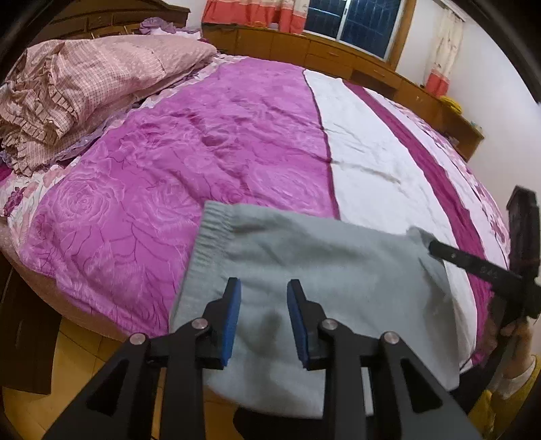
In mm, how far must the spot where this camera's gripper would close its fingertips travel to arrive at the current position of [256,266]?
24

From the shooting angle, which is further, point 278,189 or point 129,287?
point 278,189

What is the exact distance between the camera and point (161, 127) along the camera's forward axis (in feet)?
0.98

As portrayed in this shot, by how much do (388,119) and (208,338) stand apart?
36.60 inches

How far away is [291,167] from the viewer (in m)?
0.28

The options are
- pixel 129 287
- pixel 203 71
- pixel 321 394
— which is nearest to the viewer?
pixel 321 394

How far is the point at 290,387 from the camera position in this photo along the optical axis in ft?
0.35

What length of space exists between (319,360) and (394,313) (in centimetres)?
13.5

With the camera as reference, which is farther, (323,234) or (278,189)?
(278,189)

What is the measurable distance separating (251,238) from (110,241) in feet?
0.43

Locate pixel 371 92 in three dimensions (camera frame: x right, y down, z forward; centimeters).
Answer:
(78.4, -98.1, 106.9)

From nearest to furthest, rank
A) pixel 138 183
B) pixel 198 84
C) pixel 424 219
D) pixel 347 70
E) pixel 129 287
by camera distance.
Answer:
pixel 129 287 → pixel 138 183 → pixel 424 219 → pixel 198 84 → pixel 347 70

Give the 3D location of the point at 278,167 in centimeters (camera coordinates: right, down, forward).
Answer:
(2.4, -8.9, 27.9)

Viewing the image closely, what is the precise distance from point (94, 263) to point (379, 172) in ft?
1.45

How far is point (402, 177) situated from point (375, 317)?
33.9 centimetres

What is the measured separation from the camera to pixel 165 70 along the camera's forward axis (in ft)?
1.32

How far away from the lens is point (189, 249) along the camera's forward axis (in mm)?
173

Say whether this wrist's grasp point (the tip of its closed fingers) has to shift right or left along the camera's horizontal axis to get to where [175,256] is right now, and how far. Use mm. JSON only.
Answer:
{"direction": "left", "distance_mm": 72}

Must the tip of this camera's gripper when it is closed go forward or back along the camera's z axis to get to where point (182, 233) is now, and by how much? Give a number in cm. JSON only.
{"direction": "forward", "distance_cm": 5.6}

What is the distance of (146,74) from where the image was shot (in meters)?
0.32

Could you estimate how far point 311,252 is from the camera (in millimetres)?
159

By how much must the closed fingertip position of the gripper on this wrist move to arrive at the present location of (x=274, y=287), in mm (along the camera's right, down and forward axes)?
(10, 6, 17)

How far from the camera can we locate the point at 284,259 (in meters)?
0.16

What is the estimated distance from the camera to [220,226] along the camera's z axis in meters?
0.15

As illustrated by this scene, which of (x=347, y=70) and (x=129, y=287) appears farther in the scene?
(x=347, y=70)

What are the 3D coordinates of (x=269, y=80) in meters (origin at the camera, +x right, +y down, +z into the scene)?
(0.030, -0.554, 0.617)

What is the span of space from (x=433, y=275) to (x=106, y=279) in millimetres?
344
